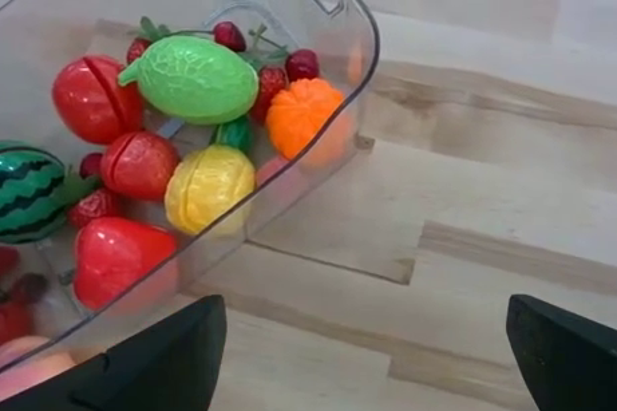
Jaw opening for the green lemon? 6.3 cm
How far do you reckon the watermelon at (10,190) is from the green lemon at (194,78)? 12.5 cm
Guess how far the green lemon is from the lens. 23.9 cm
